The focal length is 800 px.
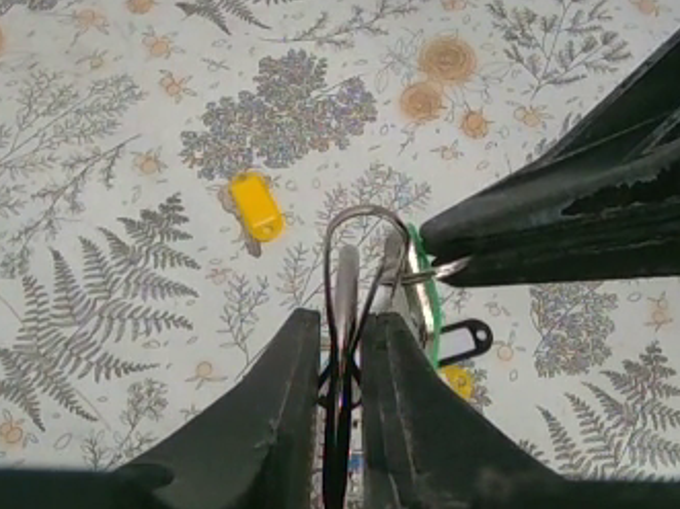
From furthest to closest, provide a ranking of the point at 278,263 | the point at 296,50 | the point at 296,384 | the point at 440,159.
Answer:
the point at 296,50
the point at 440,159
the point at 278,263
the point at 296,384

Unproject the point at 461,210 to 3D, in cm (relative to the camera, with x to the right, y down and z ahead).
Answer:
(2.1, -0.8, 13.9)

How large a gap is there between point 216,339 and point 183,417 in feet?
0.154

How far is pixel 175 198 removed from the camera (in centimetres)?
49.7

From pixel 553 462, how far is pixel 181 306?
225mm

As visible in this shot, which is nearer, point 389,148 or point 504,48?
point 389,148

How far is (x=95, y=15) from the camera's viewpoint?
559mm

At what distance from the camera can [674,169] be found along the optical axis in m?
0.114

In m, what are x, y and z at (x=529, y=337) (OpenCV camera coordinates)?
(0.109, 0.048, 0.461)

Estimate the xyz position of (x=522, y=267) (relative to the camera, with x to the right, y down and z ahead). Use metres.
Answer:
(0.030, 0.002, 0.131)

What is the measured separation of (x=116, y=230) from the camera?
1.599ft

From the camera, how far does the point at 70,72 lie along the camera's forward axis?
53.7 centimetres

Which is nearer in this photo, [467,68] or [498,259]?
[498,259]

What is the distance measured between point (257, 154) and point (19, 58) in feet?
0.599

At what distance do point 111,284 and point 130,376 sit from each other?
5.8 cm

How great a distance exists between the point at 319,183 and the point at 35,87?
204 mm

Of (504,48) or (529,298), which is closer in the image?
(529,298)

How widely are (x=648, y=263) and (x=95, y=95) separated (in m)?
0.471

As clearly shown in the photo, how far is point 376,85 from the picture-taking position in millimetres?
536

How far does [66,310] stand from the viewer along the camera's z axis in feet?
1.524

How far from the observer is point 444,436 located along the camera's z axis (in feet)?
0.285

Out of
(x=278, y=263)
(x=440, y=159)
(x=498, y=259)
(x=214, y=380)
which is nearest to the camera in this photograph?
(x=498, y=259)

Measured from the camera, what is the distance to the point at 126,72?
1.762 feet
